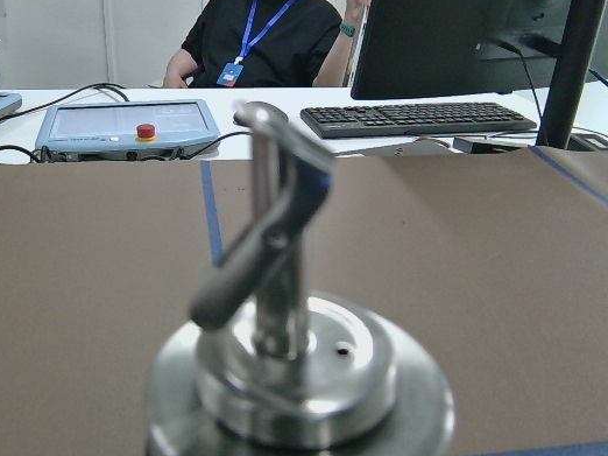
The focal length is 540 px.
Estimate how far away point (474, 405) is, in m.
0.30
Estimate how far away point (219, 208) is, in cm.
50.6
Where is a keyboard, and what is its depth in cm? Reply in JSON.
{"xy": [459, 118], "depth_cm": 104.9}
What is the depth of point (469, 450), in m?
0.28
